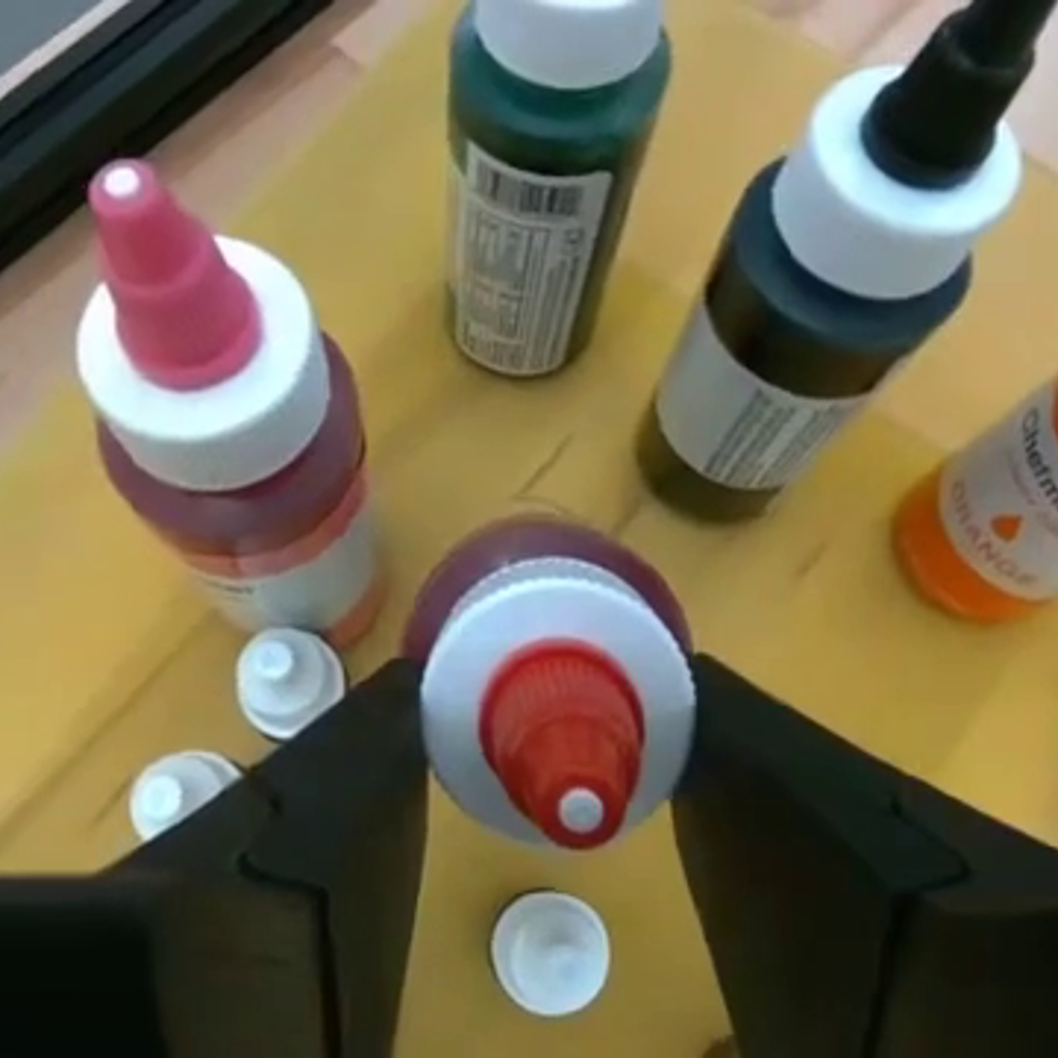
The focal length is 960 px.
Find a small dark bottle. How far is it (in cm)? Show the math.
Pixel: (836, 283)
Opposite edges: (744, 193), (959, 301)
Apparent span = √((959 − 744)² + (301 − 193)²) = 241 px
True span ≈ 3.4 cm
Depth = focal length × true span ÷ apparent span = 960 × 3.4 ÷ 241 = 13.5 cm
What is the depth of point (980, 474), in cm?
17.3
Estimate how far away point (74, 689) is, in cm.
18.6
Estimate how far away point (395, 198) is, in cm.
22.6
